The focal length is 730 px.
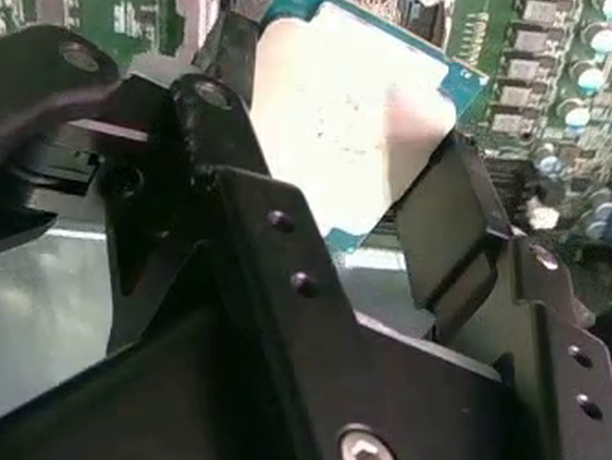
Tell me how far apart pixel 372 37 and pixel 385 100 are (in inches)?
0.52

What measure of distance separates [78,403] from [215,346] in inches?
0.65

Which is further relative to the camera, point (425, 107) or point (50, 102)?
point (425, 107)

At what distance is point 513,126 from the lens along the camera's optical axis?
0.838 ft

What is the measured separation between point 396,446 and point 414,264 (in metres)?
0.083

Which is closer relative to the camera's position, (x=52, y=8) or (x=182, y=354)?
(x=182, y=354)

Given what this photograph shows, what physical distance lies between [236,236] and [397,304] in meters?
0.206

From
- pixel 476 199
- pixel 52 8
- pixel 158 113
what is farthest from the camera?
pixel 52 8

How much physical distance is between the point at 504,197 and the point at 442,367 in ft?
0.636

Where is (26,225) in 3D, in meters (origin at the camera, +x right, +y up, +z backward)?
(-0.038, 0.001, -0.099)

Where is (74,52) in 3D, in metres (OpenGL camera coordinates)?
(-0.034, 0.026, -0.105)

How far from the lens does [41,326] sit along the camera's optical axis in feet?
0.818

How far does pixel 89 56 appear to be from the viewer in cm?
10.6

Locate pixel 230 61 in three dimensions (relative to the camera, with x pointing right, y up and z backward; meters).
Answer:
(-0.013, 0.030, -0.128)

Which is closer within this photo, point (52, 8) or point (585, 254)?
point (52, 8)

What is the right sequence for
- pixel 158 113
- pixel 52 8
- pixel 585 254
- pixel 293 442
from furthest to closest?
pixel 585 254 > pixel 52 8 > pixel 158 113 > pixel 293 442

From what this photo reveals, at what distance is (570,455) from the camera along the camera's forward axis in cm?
7.9

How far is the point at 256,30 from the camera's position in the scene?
5.33 inches

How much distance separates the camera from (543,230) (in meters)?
0.288

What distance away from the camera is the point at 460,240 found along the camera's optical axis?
136 millimetres

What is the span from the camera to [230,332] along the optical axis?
3.08 inches

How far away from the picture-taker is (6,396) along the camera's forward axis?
0.224m
